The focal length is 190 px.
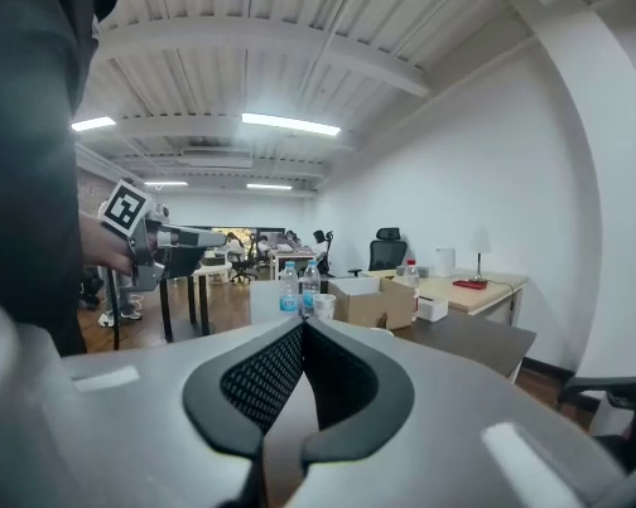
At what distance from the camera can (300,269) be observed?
3.57m

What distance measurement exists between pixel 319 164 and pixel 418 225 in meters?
3.22

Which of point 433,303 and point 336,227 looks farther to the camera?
point 336,227

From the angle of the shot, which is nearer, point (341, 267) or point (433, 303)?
point (433, 303)

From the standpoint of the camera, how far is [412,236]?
7.199ft

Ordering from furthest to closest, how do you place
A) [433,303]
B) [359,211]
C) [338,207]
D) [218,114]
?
[338,207]
[359,211]
[218,114]
[433,303]

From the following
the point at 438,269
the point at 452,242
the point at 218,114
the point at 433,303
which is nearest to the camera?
the point at 433,303

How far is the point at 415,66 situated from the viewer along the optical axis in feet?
4.47

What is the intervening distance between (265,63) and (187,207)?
399.5cm

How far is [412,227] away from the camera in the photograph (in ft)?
7.15

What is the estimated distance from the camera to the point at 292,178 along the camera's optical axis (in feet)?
15.23

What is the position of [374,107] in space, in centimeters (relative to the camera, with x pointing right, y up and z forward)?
(83.7, 207.3, 221.0)

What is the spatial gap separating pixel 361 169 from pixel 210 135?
255.3 cm

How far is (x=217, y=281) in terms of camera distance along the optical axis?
12.787 ft

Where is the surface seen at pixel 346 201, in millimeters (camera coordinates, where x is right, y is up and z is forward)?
(575, 1054, 3685)

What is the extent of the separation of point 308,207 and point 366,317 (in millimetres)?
4672

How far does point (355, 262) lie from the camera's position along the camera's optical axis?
3.52 meters

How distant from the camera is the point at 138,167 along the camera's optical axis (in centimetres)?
306.6

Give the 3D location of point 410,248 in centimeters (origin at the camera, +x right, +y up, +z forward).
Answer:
(114.5, 4.5, 223.7)

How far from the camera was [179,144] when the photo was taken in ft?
9.19

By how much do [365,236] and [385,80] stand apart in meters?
2.28

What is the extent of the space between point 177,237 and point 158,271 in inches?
2.13

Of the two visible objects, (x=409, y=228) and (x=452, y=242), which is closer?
(x=452, y=242)
